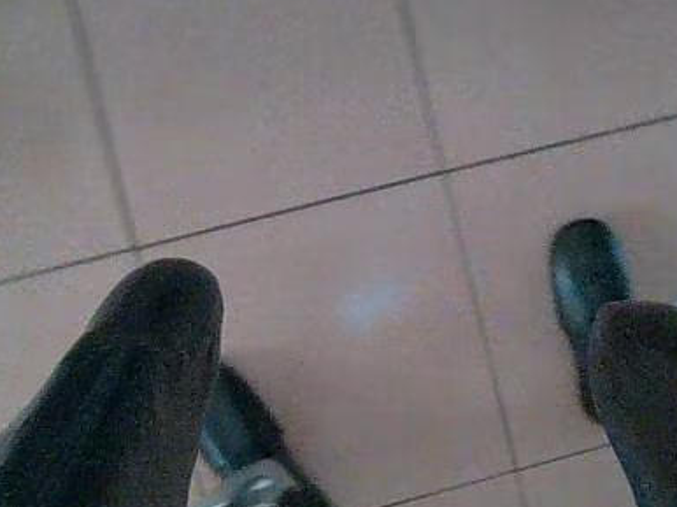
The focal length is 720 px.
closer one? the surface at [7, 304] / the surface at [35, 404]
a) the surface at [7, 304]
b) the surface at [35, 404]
b
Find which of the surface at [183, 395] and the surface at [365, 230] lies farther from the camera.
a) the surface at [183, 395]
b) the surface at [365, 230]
b
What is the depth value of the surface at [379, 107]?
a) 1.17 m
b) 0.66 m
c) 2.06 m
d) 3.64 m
b
